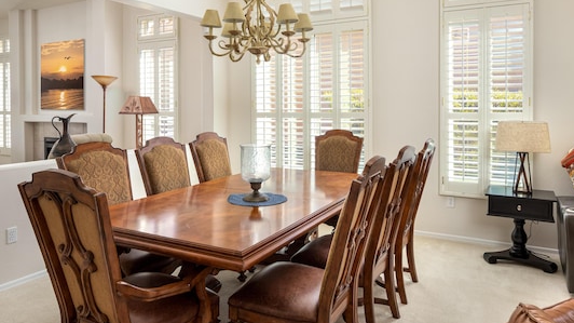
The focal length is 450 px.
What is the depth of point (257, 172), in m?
2.598
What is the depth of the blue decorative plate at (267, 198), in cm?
268.0
